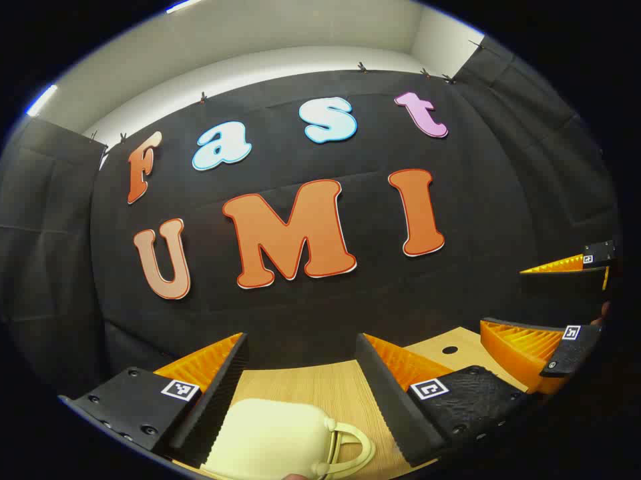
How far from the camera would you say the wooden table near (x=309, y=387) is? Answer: 21.6 inches.
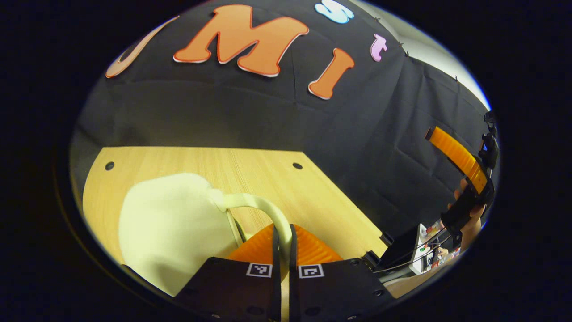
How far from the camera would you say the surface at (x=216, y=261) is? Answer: 2.4 inches.
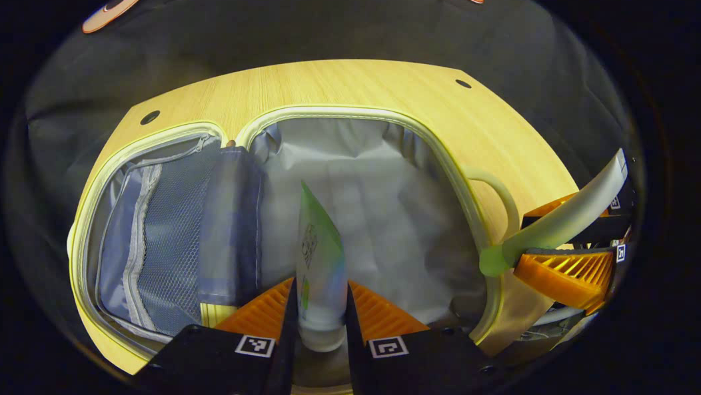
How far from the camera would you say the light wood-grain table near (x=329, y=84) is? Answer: 16.2 inches.
